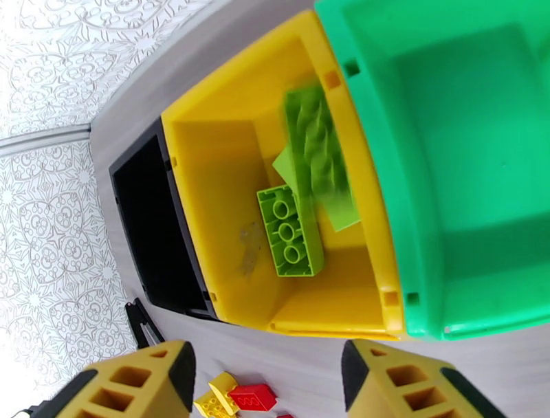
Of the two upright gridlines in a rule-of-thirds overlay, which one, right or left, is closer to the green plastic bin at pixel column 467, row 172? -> Right.
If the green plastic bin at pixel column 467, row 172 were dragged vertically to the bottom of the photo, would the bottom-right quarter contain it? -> Yes.
